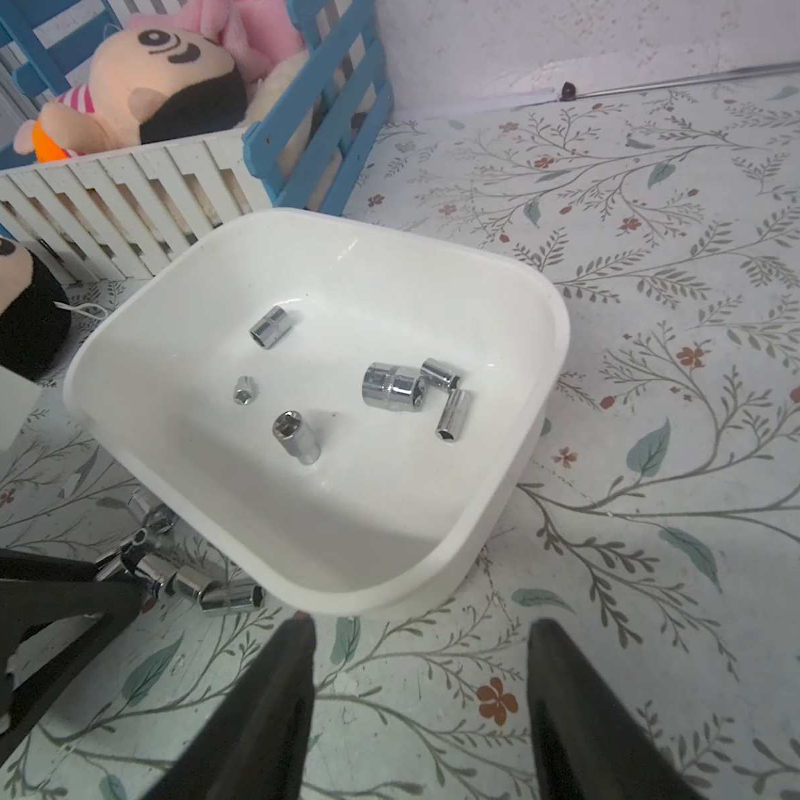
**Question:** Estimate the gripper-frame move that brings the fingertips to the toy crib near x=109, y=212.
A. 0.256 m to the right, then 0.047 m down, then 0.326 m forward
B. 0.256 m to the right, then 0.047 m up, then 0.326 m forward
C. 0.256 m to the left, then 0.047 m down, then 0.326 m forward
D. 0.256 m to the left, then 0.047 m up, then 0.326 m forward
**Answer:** D. 0.256 m to the left, then 0.047 m up, then 0.326 m forward

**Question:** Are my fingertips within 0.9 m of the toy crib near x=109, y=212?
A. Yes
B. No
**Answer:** A. Yes

